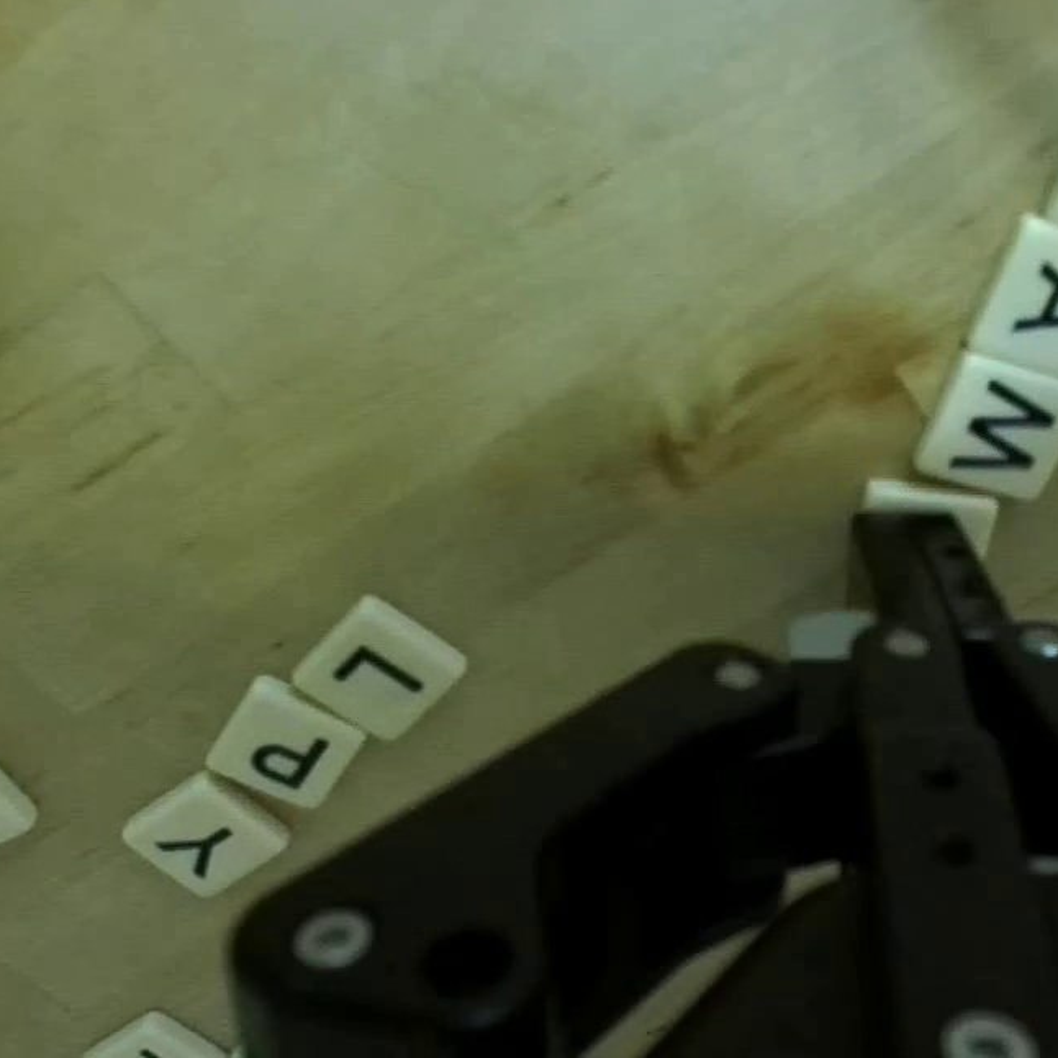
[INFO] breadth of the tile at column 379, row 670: 1.9 centimetres
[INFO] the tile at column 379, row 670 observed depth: 17.6 centimetres
